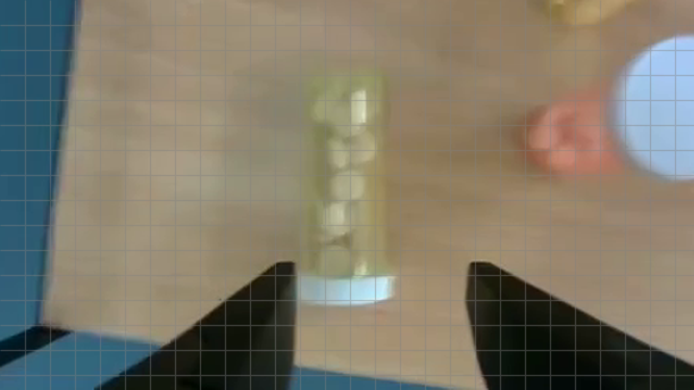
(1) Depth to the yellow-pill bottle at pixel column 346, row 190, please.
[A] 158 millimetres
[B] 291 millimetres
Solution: [A] 158 millimetres
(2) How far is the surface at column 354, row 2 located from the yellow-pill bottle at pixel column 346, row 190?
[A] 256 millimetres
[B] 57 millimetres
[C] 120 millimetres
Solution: [B] 57 millimetres
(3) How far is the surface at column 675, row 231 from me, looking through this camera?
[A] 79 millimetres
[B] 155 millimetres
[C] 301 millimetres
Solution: [B] 155 millimetres
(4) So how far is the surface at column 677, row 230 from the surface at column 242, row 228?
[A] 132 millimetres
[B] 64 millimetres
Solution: [A] 132 millimetres
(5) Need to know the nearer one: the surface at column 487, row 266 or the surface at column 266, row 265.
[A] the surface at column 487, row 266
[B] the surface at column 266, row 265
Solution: [A] the surface at column 487, row 266
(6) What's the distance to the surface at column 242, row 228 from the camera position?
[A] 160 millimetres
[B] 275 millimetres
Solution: [A] 160 millimetres
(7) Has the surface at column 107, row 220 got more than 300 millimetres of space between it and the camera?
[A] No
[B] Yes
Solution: [A] No
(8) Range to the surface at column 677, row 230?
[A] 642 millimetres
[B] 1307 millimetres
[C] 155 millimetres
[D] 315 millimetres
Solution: [C] 155 millimetres
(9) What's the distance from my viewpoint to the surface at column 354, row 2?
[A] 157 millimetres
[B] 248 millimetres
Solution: [A] 157 millimetres
